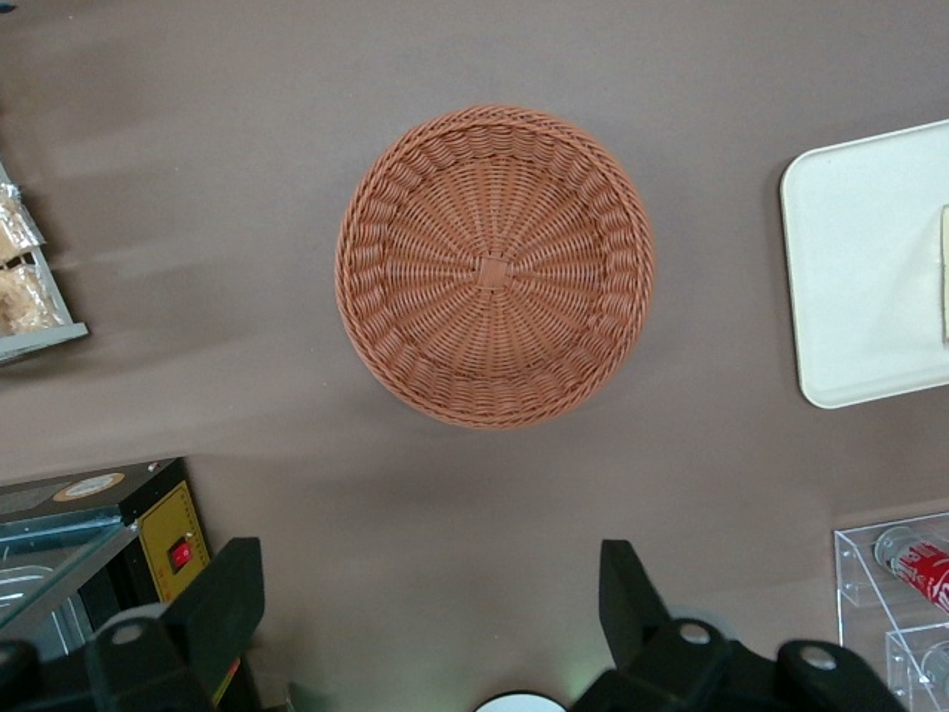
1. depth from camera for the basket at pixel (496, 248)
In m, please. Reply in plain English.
I'd say 0.565 meters.
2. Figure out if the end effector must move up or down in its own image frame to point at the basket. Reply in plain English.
The answer is up.
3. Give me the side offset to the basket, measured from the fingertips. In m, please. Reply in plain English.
Probably 0.032 meters right.
